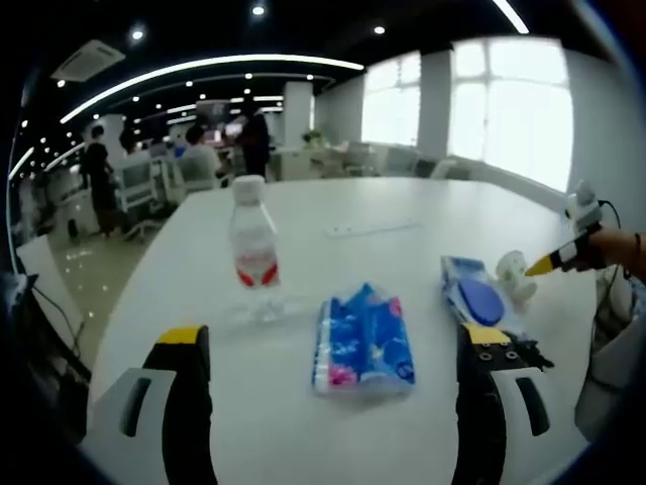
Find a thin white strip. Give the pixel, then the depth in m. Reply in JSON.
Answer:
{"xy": [374, 227], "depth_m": 0.526}

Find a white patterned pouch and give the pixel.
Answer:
(515, 275)

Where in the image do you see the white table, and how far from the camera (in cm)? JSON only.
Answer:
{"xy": [424, 207], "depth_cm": 70.8}

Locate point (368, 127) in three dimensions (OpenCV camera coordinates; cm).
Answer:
(77.4, -226.9, 399.9)

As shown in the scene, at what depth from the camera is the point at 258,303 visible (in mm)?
278

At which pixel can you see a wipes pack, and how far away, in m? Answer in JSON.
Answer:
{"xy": [473, 294], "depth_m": 0.259}

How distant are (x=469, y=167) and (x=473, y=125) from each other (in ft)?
1.80

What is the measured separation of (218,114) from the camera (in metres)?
2.39

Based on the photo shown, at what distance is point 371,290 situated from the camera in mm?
260

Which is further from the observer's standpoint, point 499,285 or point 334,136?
point 334,136

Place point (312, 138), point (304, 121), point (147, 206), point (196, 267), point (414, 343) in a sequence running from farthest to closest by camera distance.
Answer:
1. point (304, 121)
2. point (312, 138)
3. point (147, 206)
4. point (196, 267)
5. point (414, 343)

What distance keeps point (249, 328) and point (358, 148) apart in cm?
298.7

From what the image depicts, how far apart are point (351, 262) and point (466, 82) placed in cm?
299.7

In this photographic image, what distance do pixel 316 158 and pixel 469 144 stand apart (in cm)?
220.4

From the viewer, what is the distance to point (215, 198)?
0.73 metres

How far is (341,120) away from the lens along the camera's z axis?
488.1cm

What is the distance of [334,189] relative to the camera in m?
0.86

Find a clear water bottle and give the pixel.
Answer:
(252, 249)

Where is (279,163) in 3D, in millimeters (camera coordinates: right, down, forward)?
(-742, -1048, 2850)

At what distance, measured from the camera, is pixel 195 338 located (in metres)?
0.08

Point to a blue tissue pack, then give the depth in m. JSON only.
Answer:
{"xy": [363, 344], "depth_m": 0.199}

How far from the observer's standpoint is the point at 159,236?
43.7cm

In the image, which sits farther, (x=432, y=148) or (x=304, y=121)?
(x=304, y=121)
